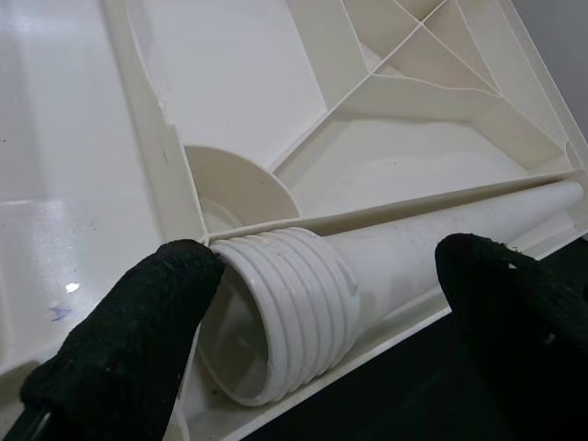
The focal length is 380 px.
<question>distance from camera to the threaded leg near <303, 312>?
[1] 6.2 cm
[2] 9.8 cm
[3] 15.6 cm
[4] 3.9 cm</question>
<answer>[2] 9.8 cm</answer>
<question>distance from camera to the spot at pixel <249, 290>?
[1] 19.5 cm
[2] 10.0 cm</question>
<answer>[2] 10.0 cm</answer>
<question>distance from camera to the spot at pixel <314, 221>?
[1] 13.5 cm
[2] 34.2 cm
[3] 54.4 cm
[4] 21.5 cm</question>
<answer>[1] 13.5 cm</answer>
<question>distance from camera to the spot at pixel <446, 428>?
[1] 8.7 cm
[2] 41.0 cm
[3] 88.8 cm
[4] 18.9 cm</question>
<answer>[4] 18.9 cm</answer>
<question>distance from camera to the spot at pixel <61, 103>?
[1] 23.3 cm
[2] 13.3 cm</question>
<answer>[2] 13.3 cm</answer>
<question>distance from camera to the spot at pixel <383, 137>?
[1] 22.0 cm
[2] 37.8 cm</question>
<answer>[1] 22.0 cm</answer>
